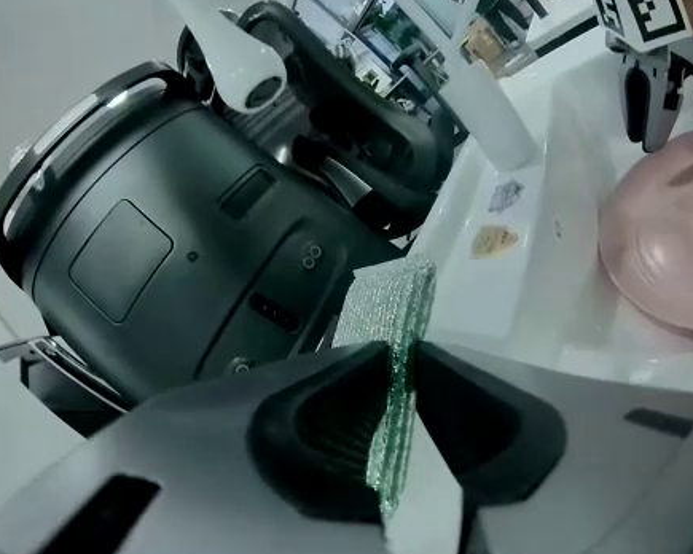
Operator: Guess how far the spot at pixel [306, 185] is from the lens.
A. 89 cm
B. 169 cm
C. 47 cm
Robot: C. 47 cm
Operator: depth from camera for the dark round appliance at pixel [195, 239]
A. 12 cm
B. 20 cm
C. 7 cm
D. 35 cm
Robot: D. 35 cm
Operator: Report the depth value at the spot at pixel [203, 96].
A. 48 cm
B. 96 cm
C. 24 cm
D. 193 cm
Robot: A. 48 cm
Operator: Please give distance of the dark round appliance at pixel [195, 239] from the spot at pixel [289, 64].
A. 72 cm
B. 42 cm
Robot: B. 42 cm
Operator: Where along the depth axis is the spot at pixel [289, 64], counting from the camera?
A. 28 cm
B. 41 cm
Robot: B. 41 cm
